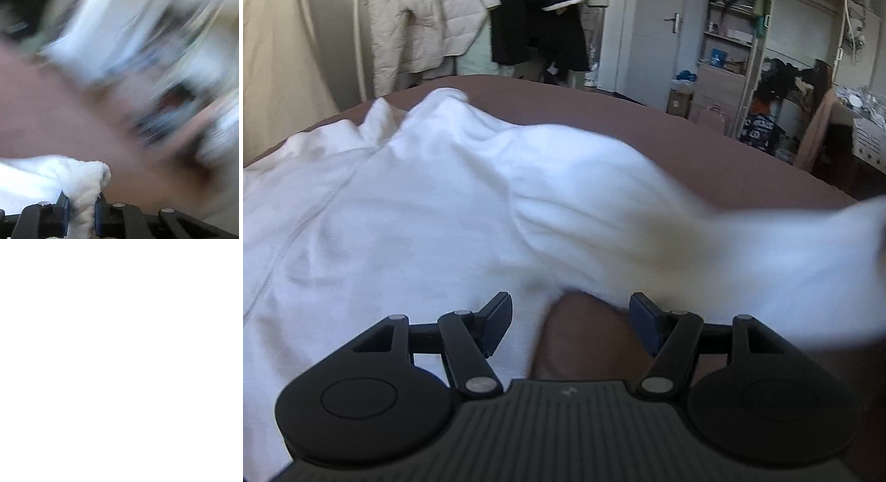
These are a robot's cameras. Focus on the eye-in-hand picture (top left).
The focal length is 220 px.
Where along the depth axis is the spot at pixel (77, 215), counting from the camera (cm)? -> I'd say 11cm.
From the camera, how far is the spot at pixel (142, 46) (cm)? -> It's 271cm away.
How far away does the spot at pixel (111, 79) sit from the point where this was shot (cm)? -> Roughly 281cm from the viewpoint.
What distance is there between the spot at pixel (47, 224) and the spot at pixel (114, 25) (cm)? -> Best guess: 294cm.
